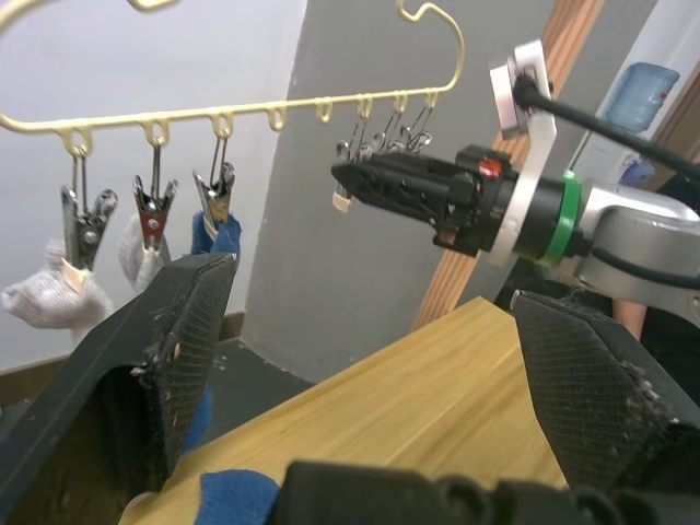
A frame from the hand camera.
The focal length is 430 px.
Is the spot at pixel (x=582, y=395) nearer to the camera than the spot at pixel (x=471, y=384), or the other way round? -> spot at pixel (x=582, y=395)
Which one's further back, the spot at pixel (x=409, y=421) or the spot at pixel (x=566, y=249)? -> spot at pixel (x=409, y=421)
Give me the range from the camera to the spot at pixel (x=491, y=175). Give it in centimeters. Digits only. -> 24
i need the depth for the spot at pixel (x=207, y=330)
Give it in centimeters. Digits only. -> 8
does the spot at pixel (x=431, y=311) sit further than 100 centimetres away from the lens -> no
